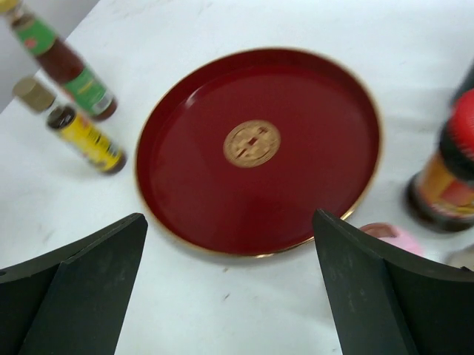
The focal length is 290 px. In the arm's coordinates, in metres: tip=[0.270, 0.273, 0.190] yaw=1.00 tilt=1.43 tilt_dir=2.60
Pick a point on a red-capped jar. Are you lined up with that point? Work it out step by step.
Red-capped jar: pixel (452, 177)
Spot straight below the gripper: (274, 285)
Offset right in the image ≈ 0.144 m
Offset up in the image ≈ 0.046 m
Image right, in the arm's axes = (cos(yaw), sin(yaw)) = (cos(1.00), sin(1.00)) = (0.540, 0.841)
Image up, in the arm's axes = (-sin(yaw), cos(yaw)) = (-0.841, 0.540)
Move = offset right · image right + offset up · image up = 0.144 · (0.540, 0.841) + 0.046 · (-0.841, 0.540) = (0.039, 0.146) m
New position = tip + move = (0.270, 0.273) + (0.039, 0.146) = (0.309, 0.419) m
Length of the move = √(0.039² + 0.146²) = 0.151 m
Lined up (within 0.02 m)? 0.151 ≥ 0.02, so no
